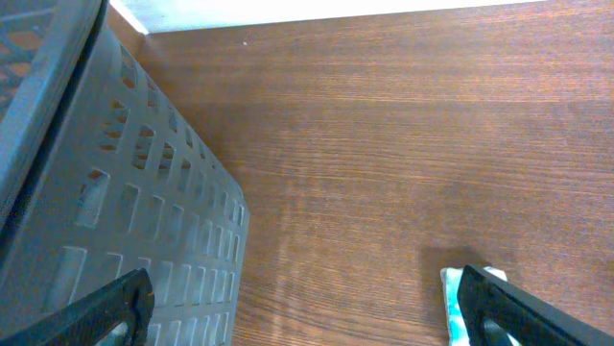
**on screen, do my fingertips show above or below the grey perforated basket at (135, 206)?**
below

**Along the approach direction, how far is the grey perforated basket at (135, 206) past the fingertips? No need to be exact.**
around 3 inches

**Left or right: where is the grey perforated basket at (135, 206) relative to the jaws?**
left

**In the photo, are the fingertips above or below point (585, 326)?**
above

